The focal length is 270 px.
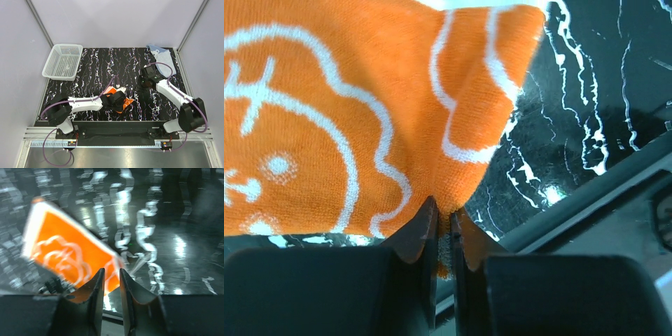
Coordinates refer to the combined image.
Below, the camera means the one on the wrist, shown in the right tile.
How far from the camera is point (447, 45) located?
0.479 ft

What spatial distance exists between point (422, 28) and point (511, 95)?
6.2cm

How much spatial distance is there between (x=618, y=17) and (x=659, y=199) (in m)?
0.16

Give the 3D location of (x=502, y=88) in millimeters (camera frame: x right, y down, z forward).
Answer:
(25, -38, 128)

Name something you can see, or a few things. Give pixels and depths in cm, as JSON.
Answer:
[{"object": "orange towel", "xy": [329, 105], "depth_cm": 14.0}]

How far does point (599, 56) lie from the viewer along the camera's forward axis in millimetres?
189

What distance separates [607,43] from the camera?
18.8 centimetres

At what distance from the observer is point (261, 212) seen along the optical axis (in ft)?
0.46

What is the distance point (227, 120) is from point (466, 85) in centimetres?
11.7

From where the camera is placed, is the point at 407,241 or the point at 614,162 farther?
the point at 614,162

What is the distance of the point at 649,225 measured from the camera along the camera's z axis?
25.8cm

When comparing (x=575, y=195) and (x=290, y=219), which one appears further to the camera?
(x=575, y=195)

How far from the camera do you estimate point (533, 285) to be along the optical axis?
3.5cm

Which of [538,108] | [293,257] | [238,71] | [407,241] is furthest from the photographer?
[538,108]

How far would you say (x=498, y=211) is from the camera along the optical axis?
0.20m

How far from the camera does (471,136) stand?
0.418ft

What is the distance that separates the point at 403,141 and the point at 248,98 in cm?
7.7

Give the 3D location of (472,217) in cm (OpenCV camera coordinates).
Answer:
(0.9, 1.9, 11.1)
